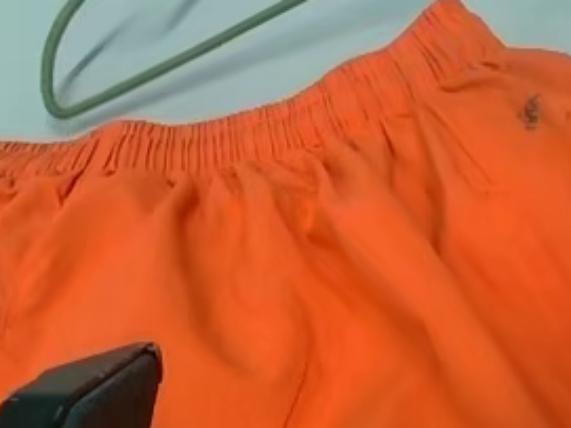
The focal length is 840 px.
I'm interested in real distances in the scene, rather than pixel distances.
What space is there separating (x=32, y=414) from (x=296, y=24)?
273 mm

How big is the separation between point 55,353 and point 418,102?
12.8cm

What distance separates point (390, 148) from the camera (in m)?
0.253

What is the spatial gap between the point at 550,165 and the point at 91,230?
13.3 centimetres

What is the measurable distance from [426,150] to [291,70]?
0.089m

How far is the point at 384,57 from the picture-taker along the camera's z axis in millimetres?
275

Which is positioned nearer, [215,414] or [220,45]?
[215,414]

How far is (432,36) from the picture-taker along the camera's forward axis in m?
0.269

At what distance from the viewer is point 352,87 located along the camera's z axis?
275 millimetres

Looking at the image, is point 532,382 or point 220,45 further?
point 220,45

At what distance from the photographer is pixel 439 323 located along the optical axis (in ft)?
0.659

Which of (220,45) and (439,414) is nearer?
(439,414)

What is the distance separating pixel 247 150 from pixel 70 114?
0.292ft

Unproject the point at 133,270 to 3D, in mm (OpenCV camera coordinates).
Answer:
(-42, 17, 238)

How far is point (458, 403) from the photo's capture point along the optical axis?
0.190 meters

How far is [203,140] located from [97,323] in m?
0.080

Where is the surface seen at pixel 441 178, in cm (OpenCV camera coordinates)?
(4.4, -1.0, 23.4)

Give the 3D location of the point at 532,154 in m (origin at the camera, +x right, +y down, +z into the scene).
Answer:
(0.067, -0.016, 0.227)

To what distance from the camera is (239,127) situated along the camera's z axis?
281 millimetres

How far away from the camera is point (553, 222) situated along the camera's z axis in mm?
212

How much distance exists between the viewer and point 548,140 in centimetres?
22.7
